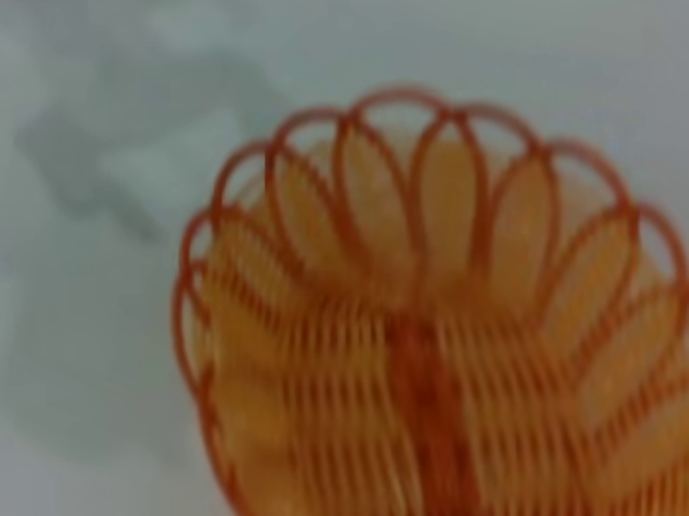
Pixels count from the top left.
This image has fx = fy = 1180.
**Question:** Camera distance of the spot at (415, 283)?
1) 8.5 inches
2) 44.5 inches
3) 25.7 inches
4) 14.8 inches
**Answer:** 4

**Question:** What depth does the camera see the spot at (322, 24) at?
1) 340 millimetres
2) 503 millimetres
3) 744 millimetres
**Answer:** 2

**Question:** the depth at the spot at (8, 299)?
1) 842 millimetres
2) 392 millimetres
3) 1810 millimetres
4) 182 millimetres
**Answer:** 2

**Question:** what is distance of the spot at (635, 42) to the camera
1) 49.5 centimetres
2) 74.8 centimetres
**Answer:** 1

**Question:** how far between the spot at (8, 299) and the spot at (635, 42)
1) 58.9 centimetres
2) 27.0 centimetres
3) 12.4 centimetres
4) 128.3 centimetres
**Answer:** 2

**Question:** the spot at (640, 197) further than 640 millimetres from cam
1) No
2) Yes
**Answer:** 1

